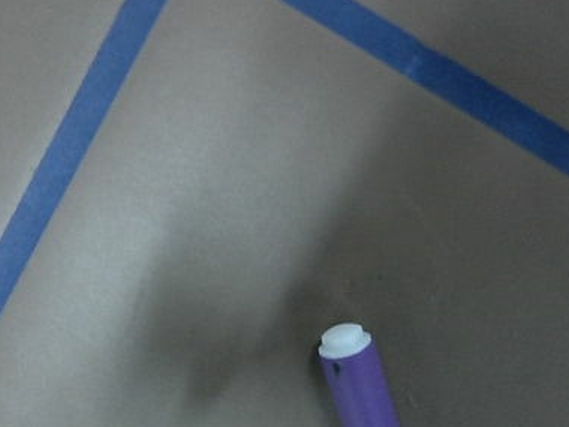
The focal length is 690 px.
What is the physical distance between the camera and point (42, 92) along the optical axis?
19.4 cm

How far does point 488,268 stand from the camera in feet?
0.657

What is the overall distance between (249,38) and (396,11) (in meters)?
0.040

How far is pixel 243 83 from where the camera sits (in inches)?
7.65

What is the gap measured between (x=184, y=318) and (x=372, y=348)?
0.180 ft

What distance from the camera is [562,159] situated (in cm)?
19.7

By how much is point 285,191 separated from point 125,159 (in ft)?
0.151

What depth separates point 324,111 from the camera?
0.640ft

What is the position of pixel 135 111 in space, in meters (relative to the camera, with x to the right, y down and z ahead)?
(-0.041, -0.028, 0.195)

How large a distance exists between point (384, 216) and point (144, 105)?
7.4cm

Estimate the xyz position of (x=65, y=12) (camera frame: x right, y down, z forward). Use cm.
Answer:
(-6.0, -5.4, 19.2)

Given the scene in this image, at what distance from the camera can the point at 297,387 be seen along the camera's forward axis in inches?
8.03

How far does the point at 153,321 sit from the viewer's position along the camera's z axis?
0.202 m

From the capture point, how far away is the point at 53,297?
201mm

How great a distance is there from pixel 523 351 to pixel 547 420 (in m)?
0.023

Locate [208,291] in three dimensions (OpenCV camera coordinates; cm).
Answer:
(-2.2, 2.3, 20.1)

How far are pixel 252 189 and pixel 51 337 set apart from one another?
0.074 m

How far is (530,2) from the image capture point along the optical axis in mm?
192
